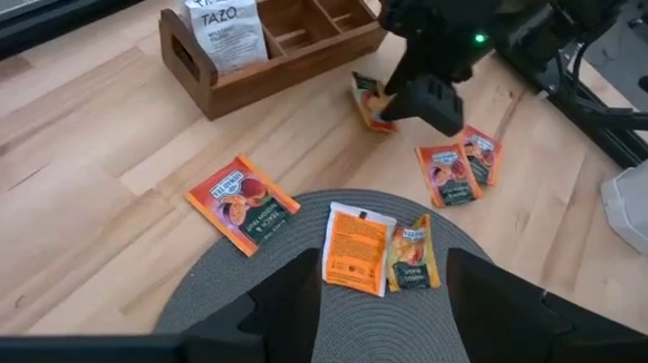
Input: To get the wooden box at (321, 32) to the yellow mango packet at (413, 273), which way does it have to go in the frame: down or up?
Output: Down.
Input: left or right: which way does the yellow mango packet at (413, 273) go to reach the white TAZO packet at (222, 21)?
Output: Left.
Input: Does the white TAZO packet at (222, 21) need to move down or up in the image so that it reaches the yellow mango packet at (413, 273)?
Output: Down.
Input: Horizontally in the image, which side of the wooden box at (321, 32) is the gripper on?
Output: Right.
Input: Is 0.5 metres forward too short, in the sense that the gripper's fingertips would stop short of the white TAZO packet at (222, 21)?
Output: No.
